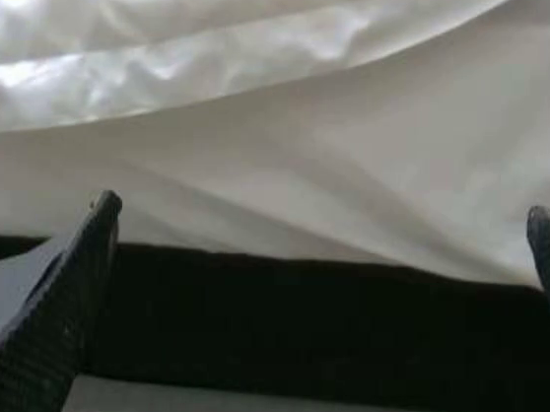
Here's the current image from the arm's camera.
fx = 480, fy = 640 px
The spot at column 100, row 62 is less than 10 centimetres from camera, true?
Answer: nope
Work out how far the spot at column 502, row 348 is from the camera's viewpoint. Roughly is fine.
Answer: 51 centimetres
Which is the more faraway one, the spot at column 229, row 118 or the spot at column 408, row 341?
Answer: the spot at column 408, row 341
How far does the spot at column 100, row 62 sit from the spot at column 237, row 17? Roughly is fine.
Answer: 10 centimetres
